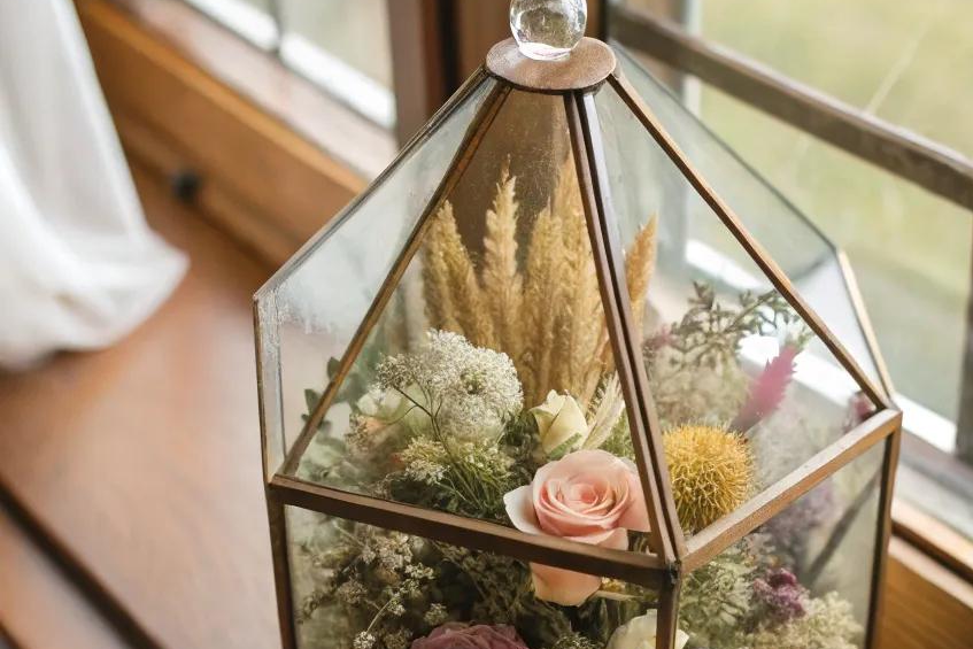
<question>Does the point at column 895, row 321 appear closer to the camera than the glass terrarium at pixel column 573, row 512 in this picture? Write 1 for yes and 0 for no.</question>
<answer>0</answer>
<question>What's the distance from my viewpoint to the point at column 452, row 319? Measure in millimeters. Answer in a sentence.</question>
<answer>Looking through the camera, the point at column 452, row 319 is about 699 millimeters away.</answer>
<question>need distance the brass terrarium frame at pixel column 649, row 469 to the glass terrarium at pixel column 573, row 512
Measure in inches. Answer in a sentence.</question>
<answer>A straight line from the brass terrarium frame at pixel column 649, row 469 to the glass terrarium at pixel column 573, row 512 would be 0.9 inches long.</answer>
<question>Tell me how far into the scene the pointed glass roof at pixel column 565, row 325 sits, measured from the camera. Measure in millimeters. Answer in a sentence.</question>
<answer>The pointed glass roof at pixel column 565, row 325 sits 688 millimeters from the camera.</answer>
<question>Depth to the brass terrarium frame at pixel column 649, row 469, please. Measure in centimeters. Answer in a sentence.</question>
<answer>From the lens, the brass terrarium frame at pixel column 649, row 469 is about 65.6 centimeters away.</answer>
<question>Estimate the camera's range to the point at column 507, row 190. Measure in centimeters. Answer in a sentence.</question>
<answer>In camera coordinates, the point at column 507, row 190 has a depth of 69.1 centimeters.</answer>
